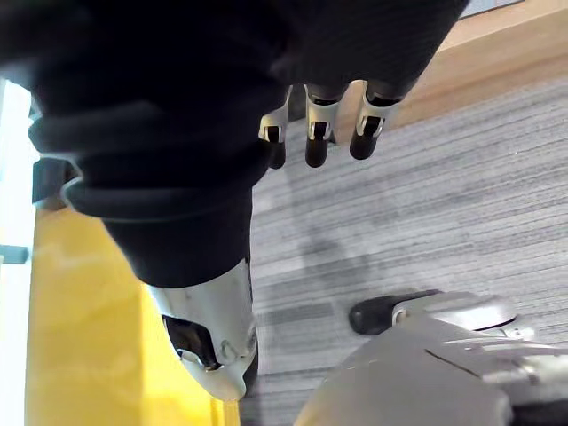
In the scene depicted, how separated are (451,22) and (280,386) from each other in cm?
63.9

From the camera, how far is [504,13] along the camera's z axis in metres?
0.394

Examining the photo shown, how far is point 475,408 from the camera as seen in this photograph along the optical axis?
0.070 m

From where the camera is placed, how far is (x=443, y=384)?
0.083 m

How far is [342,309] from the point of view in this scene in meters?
0.560

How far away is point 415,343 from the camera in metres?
0.118

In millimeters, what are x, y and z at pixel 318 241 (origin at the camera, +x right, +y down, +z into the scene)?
(93, 44, 608)

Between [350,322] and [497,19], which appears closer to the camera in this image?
[497,19]

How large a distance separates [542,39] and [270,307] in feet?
2.279

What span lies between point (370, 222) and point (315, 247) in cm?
13.0

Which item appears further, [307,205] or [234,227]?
[307,205]

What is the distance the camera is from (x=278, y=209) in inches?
25.81

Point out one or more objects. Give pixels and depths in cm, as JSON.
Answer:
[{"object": "floor", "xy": [426, 205], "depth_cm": 55.3}]

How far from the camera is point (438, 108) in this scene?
0.567 metres

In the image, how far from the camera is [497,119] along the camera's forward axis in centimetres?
54.6

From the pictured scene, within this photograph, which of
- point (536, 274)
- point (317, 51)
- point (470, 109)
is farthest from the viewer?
point (470, 109)

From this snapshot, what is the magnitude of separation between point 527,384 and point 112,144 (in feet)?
0.413

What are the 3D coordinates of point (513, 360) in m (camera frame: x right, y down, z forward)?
(0.080, 0.047, 0.090)
